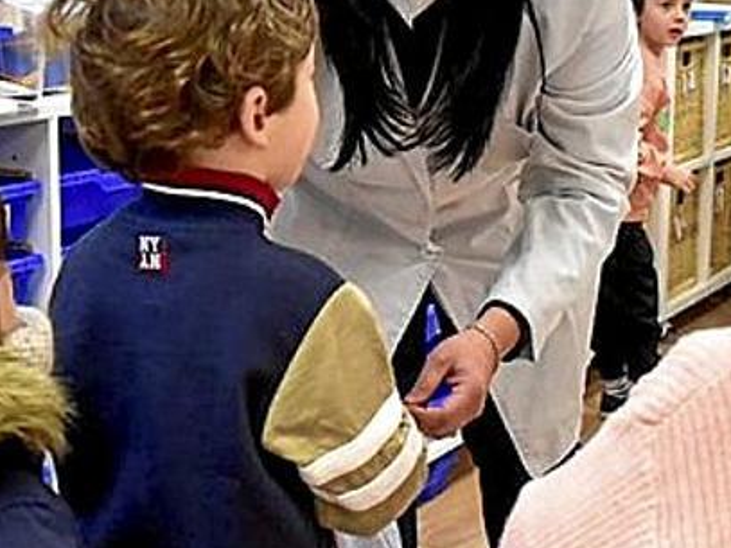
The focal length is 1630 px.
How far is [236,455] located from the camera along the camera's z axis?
3.80ft

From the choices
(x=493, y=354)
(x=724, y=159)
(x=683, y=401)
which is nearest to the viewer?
(x=683, y=401)

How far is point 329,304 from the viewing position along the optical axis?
118cm

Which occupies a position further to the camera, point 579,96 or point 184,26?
point 579,96

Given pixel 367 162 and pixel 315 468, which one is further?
pixel 367 162

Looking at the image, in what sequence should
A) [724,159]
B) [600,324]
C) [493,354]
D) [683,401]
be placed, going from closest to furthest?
[683,401]
[493,354]
[600,324]
[724,159]

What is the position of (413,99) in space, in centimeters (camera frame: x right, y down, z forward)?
(5, -18, 168)

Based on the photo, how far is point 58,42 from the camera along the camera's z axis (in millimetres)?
1254

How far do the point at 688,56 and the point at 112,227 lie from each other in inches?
119

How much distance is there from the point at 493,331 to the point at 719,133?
2.86m

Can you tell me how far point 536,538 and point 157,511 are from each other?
0.27 m

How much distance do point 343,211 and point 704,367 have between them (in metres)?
0.74

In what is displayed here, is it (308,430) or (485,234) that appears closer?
(308,430)

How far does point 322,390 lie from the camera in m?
1.17

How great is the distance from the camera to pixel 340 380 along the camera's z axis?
3.86ft

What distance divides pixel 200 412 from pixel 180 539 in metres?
0.10

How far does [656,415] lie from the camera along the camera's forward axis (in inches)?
42.7

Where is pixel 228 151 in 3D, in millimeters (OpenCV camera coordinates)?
(-102, -92, 1221)

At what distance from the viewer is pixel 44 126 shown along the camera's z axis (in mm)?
2123

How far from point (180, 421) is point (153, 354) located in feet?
0.17

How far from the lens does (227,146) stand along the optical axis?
4.00 ft

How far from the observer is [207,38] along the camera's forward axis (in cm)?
119

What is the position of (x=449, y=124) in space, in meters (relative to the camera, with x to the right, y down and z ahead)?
(0.09, -0.16, 1.69)
